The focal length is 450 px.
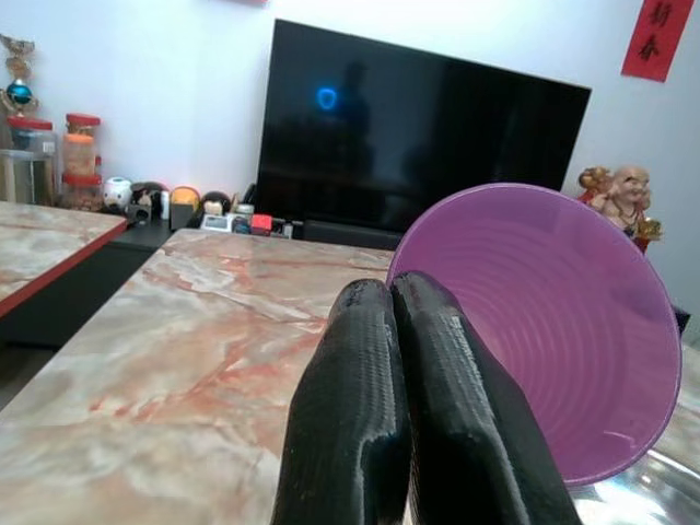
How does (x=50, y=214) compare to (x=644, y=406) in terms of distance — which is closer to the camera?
(x=644, y=406)

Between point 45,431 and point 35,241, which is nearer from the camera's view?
point 45,431

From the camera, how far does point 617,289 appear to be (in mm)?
128

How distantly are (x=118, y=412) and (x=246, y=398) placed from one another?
10.7 cm

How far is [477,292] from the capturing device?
0.16 meters

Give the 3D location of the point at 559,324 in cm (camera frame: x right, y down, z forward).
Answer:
(6.8, 2.0, 14.7)

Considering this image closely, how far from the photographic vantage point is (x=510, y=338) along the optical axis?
160 mm

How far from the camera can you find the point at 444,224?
13.5cm

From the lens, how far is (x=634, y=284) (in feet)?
0.40

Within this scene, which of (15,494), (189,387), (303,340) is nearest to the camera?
(15,494)

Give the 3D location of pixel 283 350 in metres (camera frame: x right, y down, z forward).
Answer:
(-0.081, 0.100, 0.509)

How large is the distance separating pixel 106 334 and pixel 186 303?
11.7 cm

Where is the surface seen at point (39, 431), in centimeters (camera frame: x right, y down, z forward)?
(-24.1, 12.8, 33.8)

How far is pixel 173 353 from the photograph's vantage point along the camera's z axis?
46.6 centimetres

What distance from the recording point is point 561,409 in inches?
5.43

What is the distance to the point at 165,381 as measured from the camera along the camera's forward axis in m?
0.42

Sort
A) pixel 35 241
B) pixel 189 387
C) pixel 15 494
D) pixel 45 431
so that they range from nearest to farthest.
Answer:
pixel 15 494 → pixel 45 431 → pixel 189 387 → pixel 35 241

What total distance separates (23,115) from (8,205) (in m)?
0.79

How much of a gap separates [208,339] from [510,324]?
416 millimetres

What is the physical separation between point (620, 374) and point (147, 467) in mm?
321

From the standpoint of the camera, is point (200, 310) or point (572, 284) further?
point (200, 310)

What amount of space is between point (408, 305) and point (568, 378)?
0.292ft

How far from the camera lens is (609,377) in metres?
0.13
